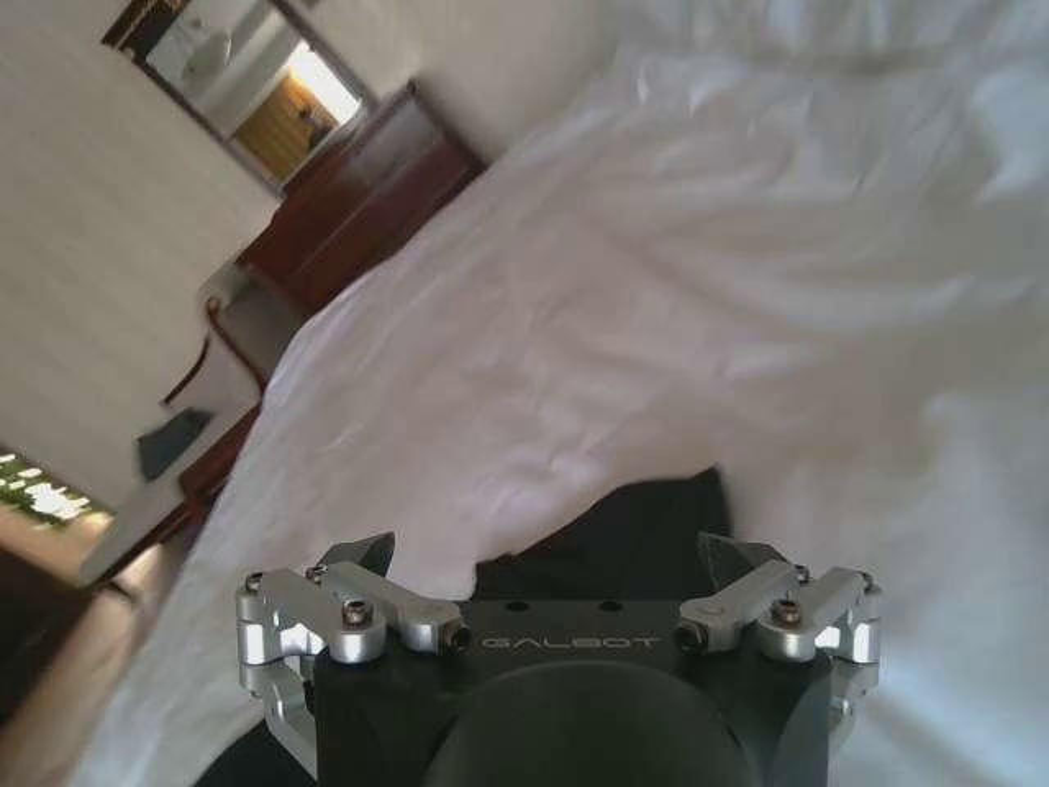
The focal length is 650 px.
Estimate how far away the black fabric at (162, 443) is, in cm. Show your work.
True span ≈ 43.0 cm
Edge pixels: (140, 466), (195, 410)
Span in the image = √((195 − 140)² + (466 − 410)²) = 78 px
Distance from the camera = focal length × true span ÷ span in the image = 650 × 43.0 ÷ 78 = 358.3 cm
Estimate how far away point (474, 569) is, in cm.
43.7
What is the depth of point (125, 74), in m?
2.942
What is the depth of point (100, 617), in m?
3.966
